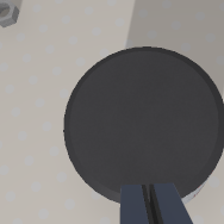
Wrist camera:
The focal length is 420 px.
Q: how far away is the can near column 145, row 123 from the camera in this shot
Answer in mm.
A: About 183 millimeters
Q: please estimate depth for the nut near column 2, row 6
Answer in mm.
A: About 333 millimeters
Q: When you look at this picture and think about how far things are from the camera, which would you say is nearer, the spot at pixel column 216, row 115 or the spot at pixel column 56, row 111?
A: The spot at pixel column 216, row 115
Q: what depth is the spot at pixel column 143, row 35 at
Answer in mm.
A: About 313 millimeters
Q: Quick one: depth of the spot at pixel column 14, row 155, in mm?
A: About 306 millimeters
